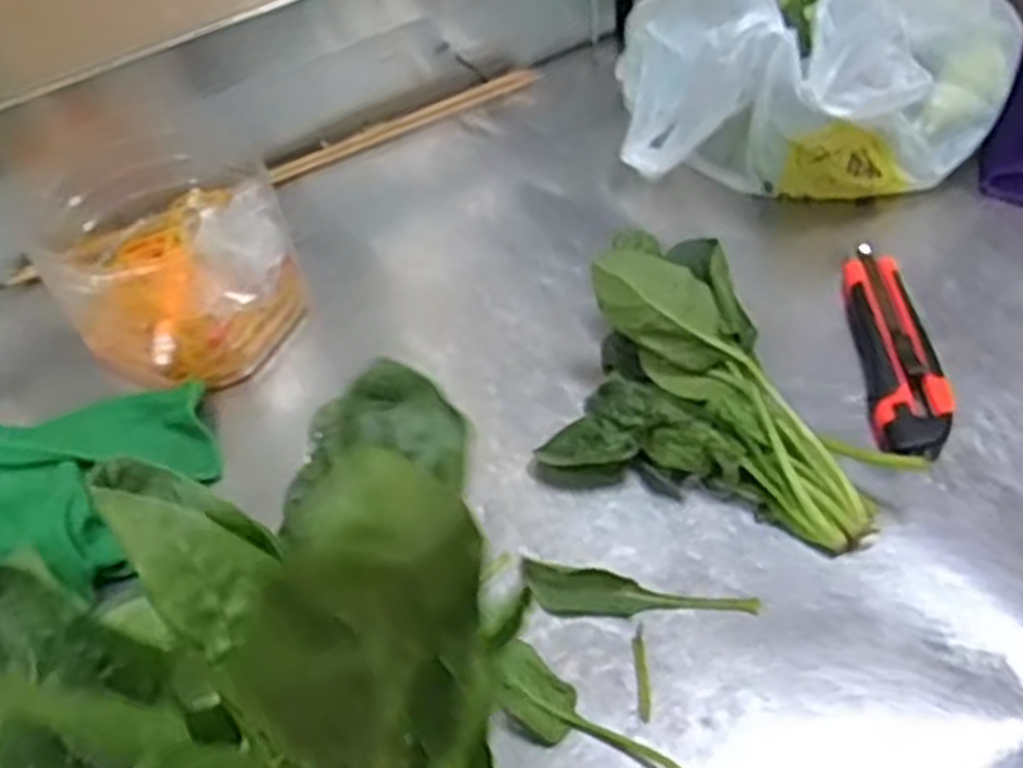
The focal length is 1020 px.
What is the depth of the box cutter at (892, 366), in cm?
59.7
